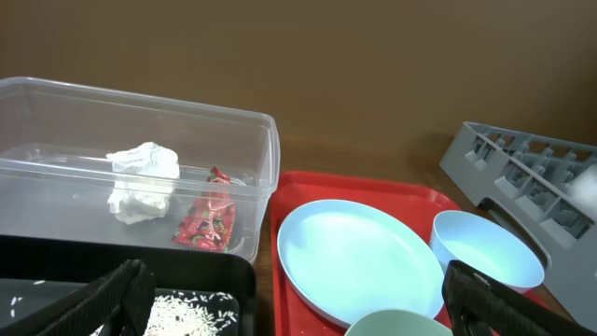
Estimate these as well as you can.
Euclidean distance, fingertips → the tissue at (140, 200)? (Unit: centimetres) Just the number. 27.7
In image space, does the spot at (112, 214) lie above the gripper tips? yes
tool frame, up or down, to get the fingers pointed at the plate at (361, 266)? down
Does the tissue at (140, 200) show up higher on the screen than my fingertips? yes
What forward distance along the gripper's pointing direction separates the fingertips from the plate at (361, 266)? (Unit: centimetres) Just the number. 18.7
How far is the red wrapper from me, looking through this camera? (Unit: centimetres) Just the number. 31.9
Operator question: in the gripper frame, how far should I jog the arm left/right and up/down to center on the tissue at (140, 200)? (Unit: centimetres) 16.7 to the left, 9.7 down
